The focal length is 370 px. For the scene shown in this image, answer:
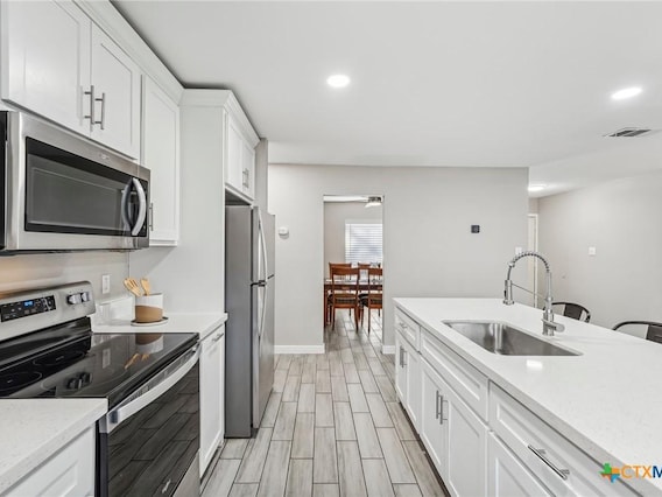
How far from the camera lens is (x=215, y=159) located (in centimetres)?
242

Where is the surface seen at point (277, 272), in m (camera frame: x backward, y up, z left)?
(-4.67, -0.30, 0.68)

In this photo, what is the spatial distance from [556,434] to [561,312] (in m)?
6.75

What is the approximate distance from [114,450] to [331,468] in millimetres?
1518

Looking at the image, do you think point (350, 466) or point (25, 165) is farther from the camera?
point (350, 466)

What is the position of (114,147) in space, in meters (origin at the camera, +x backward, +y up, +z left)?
(-1.67, 0.46, 0.99)

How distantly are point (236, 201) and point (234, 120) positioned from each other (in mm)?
789

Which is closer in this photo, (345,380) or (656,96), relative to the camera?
(656,96)

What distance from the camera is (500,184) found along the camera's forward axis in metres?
4.96

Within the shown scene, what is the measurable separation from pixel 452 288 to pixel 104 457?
448cm

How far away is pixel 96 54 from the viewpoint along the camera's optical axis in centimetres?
153

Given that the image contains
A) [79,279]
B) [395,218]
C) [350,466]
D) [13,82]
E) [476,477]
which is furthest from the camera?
[395,218]

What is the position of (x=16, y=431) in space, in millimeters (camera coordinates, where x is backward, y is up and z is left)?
(-869, -436, 751)

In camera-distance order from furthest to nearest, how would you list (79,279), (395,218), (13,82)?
(395,218) → (79,279) → (13,82)

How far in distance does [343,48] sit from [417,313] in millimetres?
1703

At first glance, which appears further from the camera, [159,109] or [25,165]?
[159,109]

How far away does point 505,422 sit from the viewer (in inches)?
51.2

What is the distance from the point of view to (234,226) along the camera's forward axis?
2.55 m

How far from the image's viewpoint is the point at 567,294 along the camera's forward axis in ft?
23.6

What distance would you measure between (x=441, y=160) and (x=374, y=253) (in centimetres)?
408

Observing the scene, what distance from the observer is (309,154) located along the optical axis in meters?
4.19

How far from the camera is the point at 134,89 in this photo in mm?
1848

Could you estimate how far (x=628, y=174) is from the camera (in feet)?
18.3
